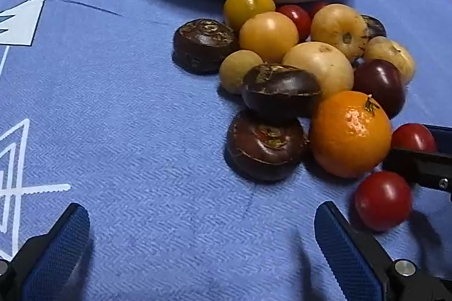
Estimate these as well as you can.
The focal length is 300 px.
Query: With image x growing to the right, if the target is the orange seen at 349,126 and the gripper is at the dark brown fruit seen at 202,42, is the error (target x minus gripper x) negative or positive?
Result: positive
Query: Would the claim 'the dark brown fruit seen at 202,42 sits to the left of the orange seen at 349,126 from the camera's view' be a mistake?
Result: no
